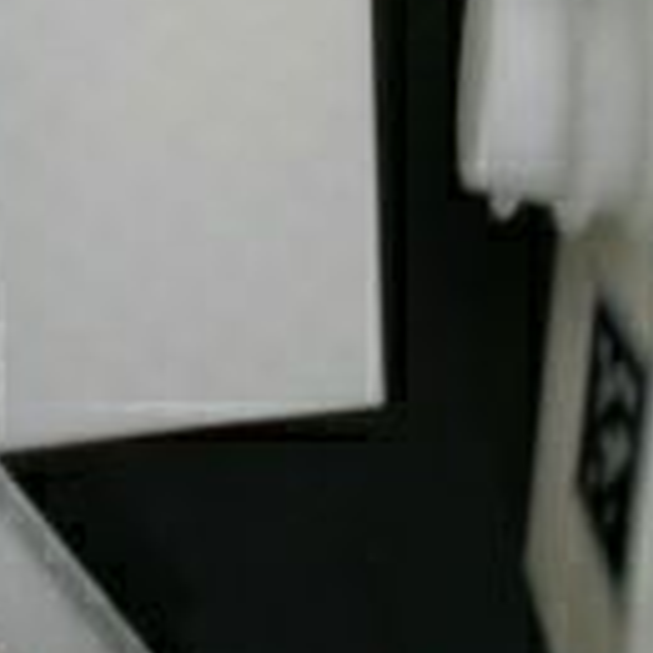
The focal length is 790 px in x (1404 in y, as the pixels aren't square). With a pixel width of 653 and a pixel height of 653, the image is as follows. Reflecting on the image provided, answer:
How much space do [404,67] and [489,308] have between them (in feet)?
0.10

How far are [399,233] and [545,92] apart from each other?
4.7 cm

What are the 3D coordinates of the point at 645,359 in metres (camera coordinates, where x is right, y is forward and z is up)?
(0.044, 0.108, -0.003)

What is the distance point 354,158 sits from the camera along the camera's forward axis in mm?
113

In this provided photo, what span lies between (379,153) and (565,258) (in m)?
0.04

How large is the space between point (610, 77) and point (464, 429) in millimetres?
61

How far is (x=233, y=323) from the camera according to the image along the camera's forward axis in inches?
4.62

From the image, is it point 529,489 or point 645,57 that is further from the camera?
point 529,489

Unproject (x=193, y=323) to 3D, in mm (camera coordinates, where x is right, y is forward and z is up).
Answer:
(-19, 117, 0)

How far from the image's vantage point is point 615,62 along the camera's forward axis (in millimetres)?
102

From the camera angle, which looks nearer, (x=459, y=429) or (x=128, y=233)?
(x=128, y=233)

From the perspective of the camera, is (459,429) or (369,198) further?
(459,429)

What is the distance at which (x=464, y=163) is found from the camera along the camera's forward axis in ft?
0.36

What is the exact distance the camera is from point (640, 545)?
10.9 centimetres

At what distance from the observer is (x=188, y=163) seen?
0.371 ft

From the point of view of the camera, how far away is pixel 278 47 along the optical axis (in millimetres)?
110

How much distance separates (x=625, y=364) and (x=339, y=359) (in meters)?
0.04

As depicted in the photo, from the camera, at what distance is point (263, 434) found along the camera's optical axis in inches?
6.06

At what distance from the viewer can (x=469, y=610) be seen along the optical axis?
6.38 inches

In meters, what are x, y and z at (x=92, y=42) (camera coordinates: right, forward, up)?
(-0.032, 0.110, 0.022)

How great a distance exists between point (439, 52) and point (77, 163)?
63 millimetres
